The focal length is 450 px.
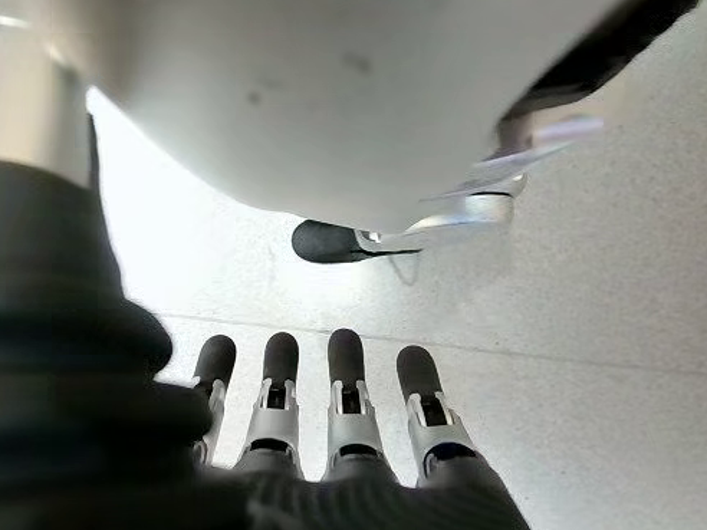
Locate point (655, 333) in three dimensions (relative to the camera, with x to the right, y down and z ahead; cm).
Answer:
(36.8, 8.6, 62.7)

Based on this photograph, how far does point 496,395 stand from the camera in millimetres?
651

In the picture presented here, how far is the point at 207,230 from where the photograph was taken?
620mm

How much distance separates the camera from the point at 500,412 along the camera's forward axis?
651mm

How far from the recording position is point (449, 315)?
64.6 centimetres

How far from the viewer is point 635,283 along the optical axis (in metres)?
0.633

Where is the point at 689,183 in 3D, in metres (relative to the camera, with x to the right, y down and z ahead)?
(0.384, -0.095, 0.593)

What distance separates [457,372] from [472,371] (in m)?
0.019

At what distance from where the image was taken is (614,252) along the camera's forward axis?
24.87 inches

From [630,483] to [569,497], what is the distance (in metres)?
0.075

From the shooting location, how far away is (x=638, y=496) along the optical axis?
0.649 m

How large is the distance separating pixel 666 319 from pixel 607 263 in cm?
9.1

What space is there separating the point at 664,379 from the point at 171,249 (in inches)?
26.10

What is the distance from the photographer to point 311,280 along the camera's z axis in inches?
24.89

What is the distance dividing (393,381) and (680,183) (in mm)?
415

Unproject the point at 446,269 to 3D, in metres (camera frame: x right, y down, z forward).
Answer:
(0.125, 0.007, 0.644)

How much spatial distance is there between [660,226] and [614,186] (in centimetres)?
6.9

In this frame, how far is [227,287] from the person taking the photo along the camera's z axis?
62.4 cm
